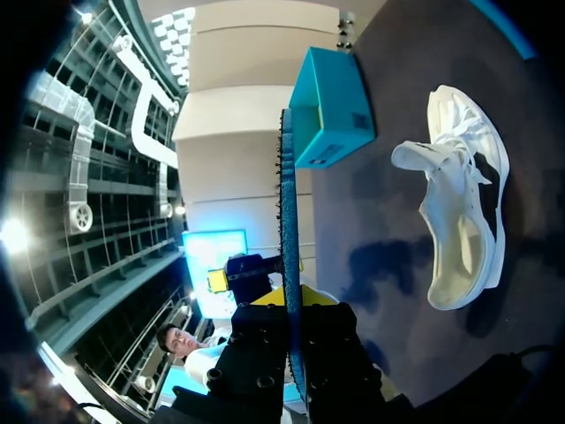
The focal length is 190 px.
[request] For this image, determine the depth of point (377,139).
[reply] 39.3 centimetres
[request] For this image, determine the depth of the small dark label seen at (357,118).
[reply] 38.1 centimetres
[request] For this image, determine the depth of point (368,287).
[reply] 47.9 centimetres
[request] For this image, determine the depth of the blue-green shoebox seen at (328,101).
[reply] 36.6 centimetres
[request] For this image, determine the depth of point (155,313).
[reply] 448.1 centimetres
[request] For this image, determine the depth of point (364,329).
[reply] 48.7 centimetres
